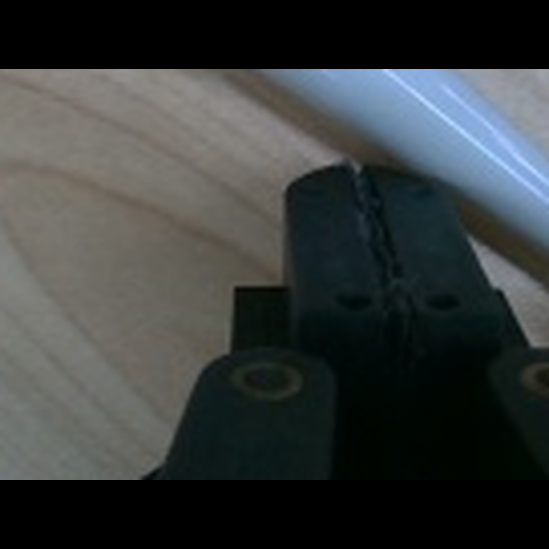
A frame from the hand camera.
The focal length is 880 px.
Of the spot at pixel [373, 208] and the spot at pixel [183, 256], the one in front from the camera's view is the spot at pixel [373, 208].
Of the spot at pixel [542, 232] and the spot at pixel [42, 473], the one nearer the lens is the spot at pixel [542, 232].
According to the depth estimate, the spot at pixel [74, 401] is 0.116 m from the camera.
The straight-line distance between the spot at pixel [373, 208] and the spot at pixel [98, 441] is 0.051 m.
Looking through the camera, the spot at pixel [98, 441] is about 0.117 m away.
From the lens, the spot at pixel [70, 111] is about 0.111 m away.
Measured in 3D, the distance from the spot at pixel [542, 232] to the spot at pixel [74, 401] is 0.062 m.
